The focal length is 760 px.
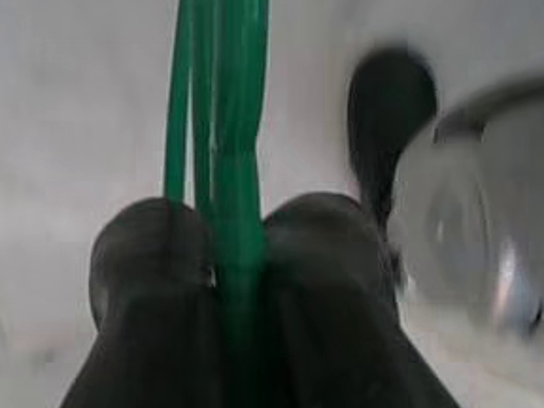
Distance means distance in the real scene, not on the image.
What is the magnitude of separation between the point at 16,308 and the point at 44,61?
0.23 meters

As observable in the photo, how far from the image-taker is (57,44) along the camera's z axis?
1.984ft

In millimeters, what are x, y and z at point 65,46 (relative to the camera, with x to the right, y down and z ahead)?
(-169, -129, 606)

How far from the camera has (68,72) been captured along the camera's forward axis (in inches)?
24.07

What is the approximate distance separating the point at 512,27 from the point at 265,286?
1.974ft

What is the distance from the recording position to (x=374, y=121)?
599mm

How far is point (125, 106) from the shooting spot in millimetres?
622

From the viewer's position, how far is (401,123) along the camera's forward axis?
0.60 meters

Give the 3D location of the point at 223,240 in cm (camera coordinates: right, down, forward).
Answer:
(-0.5, 0.4, 7.9)

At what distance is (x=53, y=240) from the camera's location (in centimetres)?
64.9

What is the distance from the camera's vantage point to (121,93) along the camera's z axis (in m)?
0.62

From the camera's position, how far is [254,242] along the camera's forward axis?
7.9 cm

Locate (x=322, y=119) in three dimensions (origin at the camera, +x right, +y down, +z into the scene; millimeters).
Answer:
(39, -68, 631)

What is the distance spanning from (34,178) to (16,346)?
16.2cm

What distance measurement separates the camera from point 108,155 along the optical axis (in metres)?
0.63
